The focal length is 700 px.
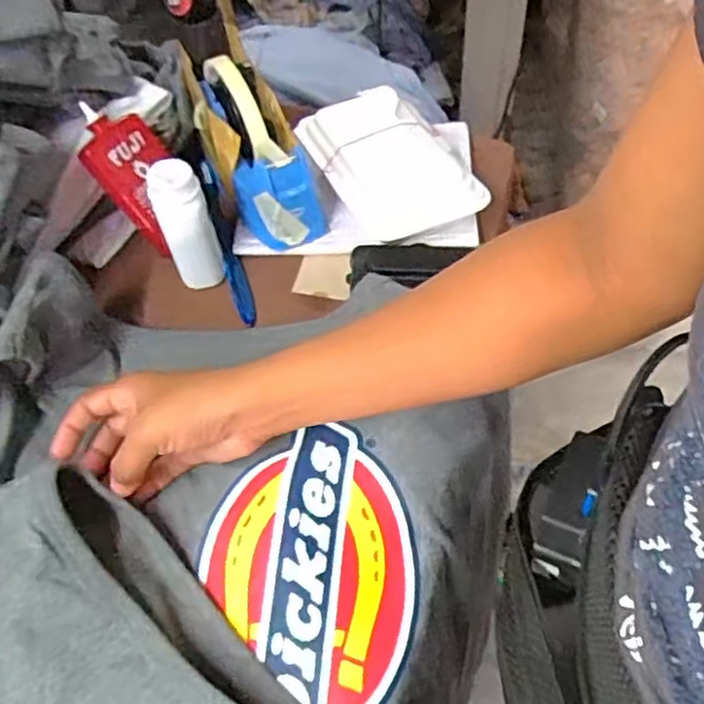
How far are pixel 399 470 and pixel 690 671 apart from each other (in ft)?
0.757

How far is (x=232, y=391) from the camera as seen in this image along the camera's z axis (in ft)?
1.355

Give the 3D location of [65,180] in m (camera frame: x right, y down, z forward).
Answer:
(-0.220, -0.131, 0.565)

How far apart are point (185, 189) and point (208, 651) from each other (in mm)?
309

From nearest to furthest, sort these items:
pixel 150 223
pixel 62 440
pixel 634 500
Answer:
pixel 634 500, pixel 62 440, pixel 150 223

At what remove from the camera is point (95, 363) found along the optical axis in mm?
521

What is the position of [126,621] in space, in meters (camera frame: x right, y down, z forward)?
(-0.127, 0.153, 0.394)

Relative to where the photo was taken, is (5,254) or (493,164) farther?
(493,164)

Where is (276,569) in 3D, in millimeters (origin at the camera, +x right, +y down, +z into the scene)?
(-45, 132, 420)

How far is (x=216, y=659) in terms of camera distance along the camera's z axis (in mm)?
396

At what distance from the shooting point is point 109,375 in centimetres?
52.1

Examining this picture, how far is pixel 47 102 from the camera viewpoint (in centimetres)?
54.5

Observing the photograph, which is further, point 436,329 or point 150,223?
point 150,223

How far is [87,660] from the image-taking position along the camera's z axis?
38.5 cm

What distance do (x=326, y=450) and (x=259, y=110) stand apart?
0.913 ft

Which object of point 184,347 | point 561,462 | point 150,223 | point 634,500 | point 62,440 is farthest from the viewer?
point 150,223

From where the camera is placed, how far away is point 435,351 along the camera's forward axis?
1.299 ft

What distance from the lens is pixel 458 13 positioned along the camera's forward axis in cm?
184.7

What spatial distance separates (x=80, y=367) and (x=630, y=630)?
415 mm

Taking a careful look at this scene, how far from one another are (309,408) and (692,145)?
0.245 m

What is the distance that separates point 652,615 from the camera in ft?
0.842

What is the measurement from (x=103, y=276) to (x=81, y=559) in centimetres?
26.7

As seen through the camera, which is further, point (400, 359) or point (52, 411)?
point (52, 411)
